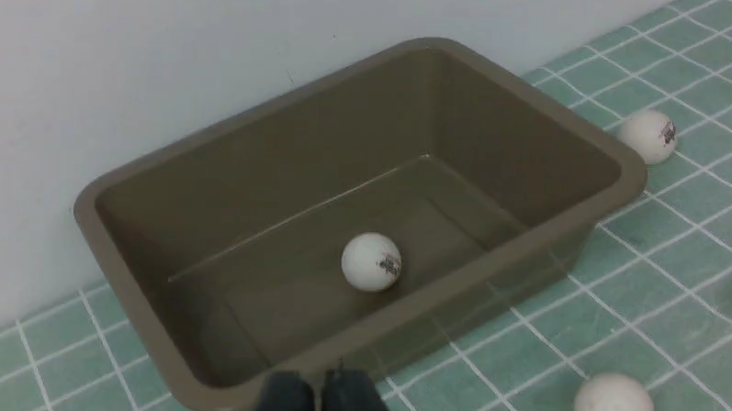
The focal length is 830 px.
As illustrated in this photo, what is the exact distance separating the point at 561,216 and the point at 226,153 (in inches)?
9.17

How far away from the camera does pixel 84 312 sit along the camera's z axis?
0.585 metres

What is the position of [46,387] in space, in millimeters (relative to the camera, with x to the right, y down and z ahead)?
(-213, 122, 538)

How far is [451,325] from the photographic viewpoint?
50.6cm

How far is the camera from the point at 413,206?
0.636 m

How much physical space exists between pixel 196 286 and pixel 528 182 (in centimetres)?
24.7

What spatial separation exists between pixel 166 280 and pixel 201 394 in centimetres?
19.7

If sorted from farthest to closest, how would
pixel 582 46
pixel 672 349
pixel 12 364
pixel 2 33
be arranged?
pixel 582 46, pixel 12 364, pixel 672 349, pixel 2 33

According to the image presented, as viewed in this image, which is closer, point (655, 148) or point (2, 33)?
point (2, 33)

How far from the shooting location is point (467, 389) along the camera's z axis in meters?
0.507

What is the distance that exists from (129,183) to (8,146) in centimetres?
7.9

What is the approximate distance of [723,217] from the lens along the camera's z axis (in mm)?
594

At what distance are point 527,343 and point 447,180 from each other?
0.552 ft

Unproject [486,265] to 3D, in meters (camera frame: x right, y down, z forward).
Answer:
(0.065, 0.033, 0.458)

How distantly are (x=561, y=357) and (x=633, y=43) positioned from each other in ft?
1.186

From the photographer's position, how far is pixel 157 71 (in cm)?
54.7

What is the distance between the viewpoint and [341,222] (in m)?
0.629

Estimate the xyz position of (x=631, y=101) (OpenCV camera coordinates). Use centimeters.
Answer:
(21.6, -8.5, 70.4)

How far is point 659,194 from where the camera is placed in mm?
619

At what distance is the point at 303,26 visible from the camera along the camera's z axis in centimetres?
59.3

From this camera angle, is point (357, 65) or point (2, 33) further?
point (357, 65)

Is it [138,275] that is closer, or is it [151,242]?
[138,275]

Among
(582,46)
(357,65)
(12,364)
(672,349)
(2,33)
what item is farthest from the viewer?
(582,46)
